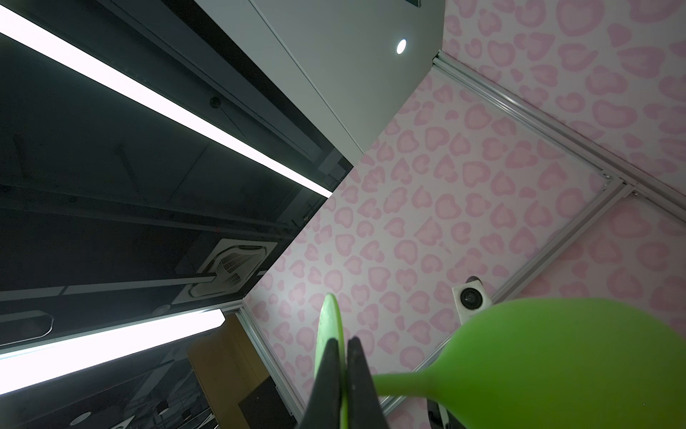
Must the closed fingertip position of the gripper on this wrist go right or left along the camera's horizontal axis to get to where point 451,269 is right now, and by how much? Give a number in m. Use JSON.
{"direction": "right", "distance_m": 0.312}

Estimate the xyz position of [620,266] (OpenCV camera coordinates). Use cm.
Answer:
(63.7, 10.7, 54.6)

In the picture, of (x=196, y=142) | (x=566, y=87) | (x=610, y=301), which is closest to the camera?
(x=610, y=301)

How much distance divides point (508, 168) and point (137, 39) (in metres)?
2.266

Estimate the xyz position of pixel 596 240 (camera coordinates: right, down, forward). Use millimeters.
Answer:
(605, 54, 565)

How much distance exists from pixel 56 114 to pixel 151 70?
65.7 cm

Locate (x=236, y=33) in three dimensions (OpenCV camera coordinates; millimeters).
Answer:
(-582, -949, 1334)

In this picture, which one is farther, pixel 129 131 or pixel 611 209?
pixel 129 131

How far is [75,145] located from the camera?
1787mm

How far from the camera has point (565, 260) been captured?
0.583 m

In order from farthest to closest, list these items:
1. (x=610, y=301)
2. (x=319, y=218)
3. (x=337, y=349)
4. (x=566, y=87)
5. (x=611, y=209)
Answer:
(x=319, y=218) → (x=611, y=209) → (x=566, y=87) → (x=610, y=301) → (x=337, y=349)

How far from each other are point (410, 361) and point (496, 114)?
69.8 centimetres

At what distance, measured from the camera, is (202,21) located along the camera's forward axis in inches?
63.09

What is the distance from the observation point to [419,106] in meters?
0.763

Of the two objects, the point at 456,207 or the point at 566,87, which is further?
the point at 456,207

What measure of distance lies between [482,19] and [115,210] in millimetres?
2414

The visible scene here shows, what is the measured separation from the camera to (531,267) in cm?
57.8

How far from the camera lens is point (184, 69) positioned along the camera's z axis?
187.9 cm

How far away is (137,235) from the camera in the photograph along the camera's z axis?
2.262m

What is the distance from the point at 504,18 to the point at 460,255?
1.723 feet

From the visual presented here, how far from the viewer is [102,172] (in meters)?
2.006

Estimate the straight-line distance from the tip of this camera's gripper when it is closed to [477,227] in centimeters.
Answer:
68.5

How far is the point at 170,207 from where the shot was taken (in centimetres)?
210.2

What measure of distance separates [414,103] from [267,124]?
2002mm

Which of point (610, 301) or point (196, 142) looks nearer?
point (610, 301)

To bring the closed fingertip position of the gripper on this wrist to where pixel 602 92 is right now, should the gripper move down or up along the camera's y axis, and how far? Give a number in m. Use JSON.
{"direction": "up", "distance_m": 0.279}

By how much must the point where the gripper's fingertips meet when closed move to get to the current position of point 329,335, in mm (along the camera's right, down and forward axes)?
(-4, -2, 9)
